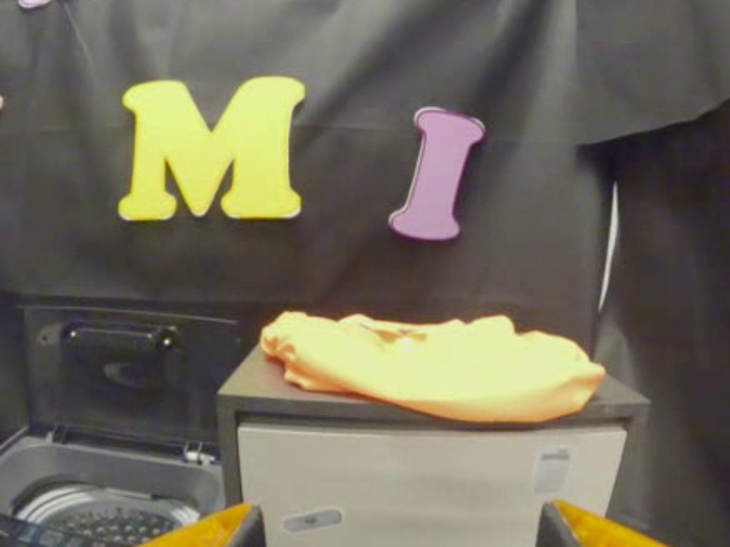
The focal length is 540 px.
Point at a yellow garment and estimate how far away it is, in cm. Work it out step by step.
Position in the image: (477, 372)
Endpoints: (283, 365), (603, 371)
Size in pixels = √((603 − 283)² + (371 − 365)²) = 320 px
Actual size ≈ 28.4 cm
Distance from the camera = focal length × actual size ÷ size in pixels = 540 × 28.4 ÷ 320 = 47.9 cm
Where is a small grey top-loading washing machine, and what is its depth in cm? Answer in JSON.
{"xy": [107, 476], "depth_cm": 66.1}
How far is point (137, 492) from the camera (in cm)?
66.5
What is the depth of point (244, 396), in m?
0.43
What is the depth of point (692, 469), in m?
0.75
